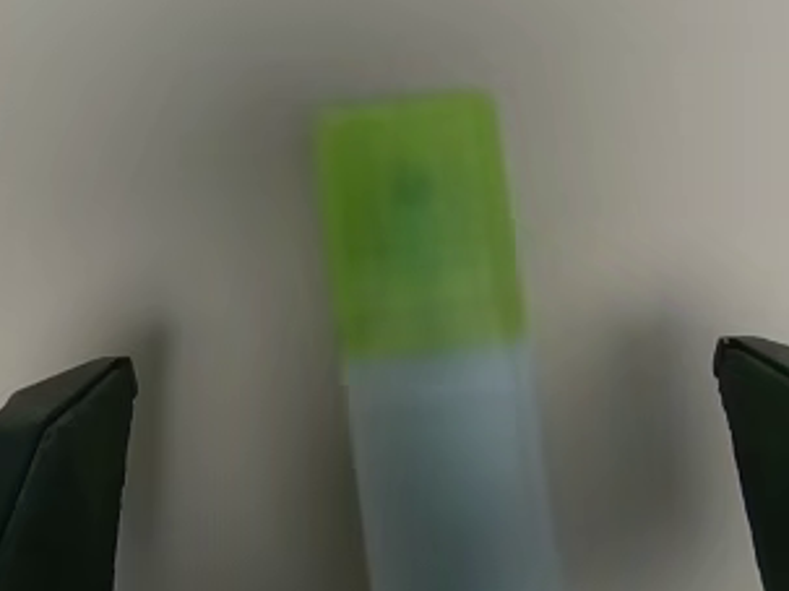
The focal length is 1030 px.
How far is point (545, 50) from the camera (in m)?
0.155
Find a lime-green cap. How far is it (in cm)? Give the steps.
Position in the image: (417, 227)
Endpoints: (403, 99), (434, 352)
Apparent size = √((434 − 403)² + (352 − 99)²) = 255 px
Real size ≈ 3.5 cm
Depth = focal length × real size ÷ apparent size = 1030 × 3.5 ÷ 255 = 14.1 cm
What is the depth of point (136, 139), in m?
0.156
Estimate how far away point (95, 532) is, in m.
0.107
